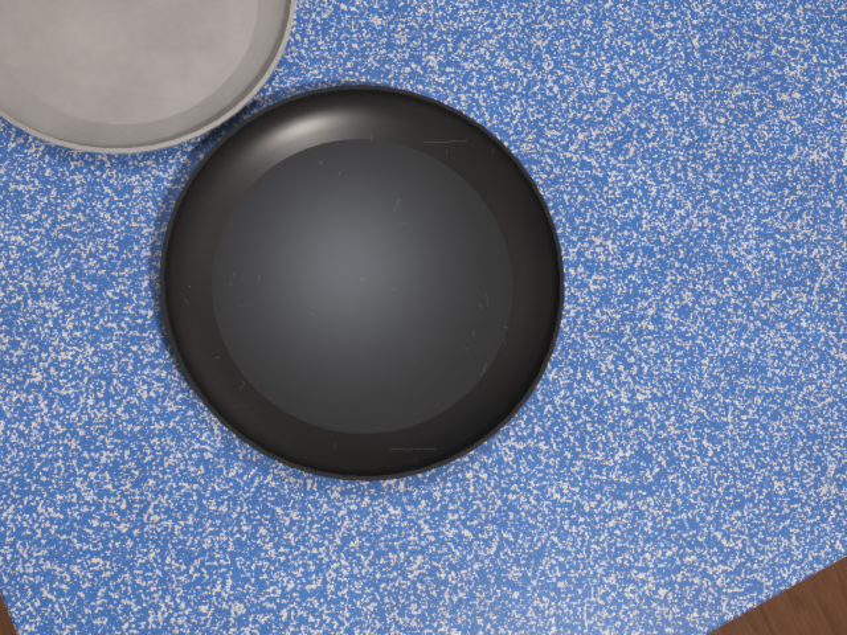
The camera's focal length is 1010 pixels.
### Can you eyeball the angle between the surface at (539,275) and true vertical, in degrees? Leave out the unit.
60

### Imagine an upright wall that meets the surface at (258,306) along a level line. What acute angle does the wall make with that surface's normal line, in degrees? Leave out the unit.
0

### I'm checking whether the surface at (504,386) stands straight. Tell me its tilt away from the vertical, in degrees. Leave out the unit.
62

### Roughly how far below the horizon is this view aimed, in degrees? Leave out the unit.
78

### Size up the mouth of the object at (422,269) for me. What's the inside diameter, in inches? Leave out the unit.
9

